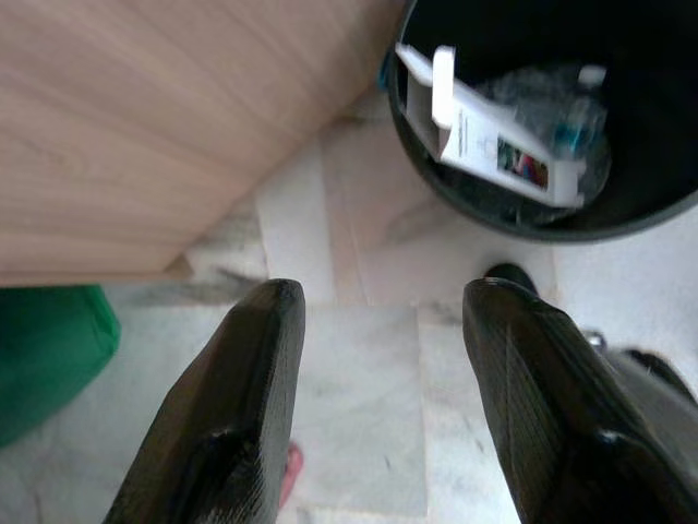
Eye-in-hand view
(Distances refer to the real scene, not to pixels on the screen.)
The Euclidean distance from the spot at (113, 171) to the spot at (500, 421) measures 16.2 inches.
Along the camera's viewing axis, the spot at (361, 118) is 27.1 inches out.
From where the picture was taken, the spot at (257, 123) is about 18.9 inches away.
The spot at (308, 128) has a depth from the camera of 22.7 inches.
Taking depth into account, the spot at (308, 128) and the spot at (295, 498) are 21.4 inches apart.
The spot at (257, 123) and the spot at (361, 118) are 9.8 inches apart.
The additional distance from the camera to the spot at (113, 171), beyond the spot at (500, 421), is 12.4 inches.
